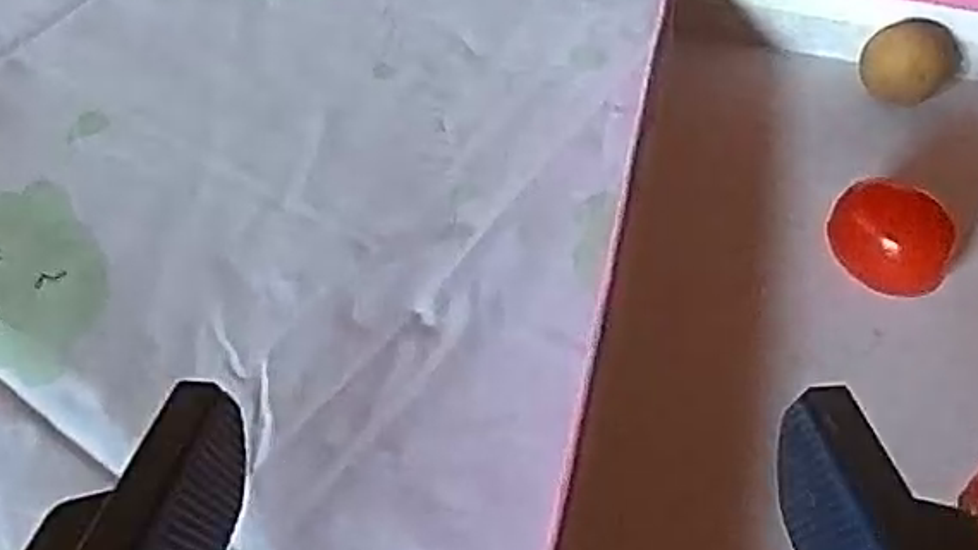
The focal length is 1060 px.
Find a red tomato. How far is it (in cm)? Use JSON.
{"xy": [892, 238], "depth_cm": 22.6}
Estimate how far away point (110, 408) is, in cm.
21.3
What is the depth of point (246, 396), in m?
0.22
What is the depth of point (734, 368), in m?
0.22
